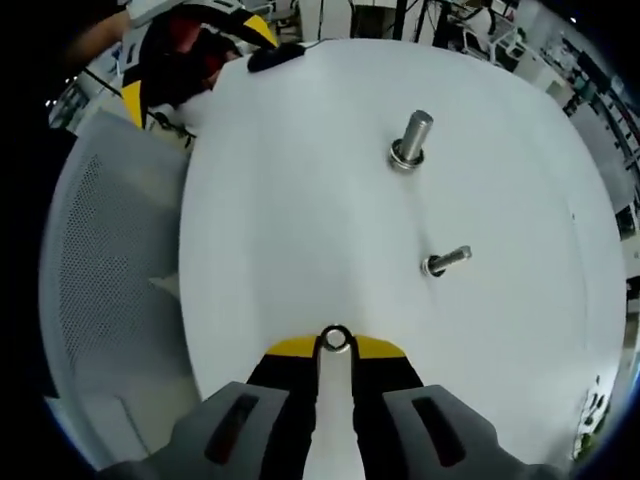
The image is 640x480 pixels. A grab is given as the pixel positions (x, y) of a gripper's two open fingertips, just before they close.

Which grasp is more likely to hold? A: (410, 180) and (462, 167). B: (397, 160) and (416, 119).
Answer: B

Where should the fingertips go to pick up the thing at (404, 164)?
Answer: [[391, 130], [435, 152]]

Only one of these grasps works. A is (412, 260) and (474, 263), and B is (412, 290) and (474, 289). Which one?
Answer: A

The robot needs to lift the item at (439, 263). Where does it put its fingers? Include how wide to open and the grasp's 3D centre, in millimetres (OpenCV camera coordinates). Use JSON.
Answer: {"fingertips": [[424, 279], [465, 243]], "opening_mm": 48, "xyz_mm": [88, 12, 139]}

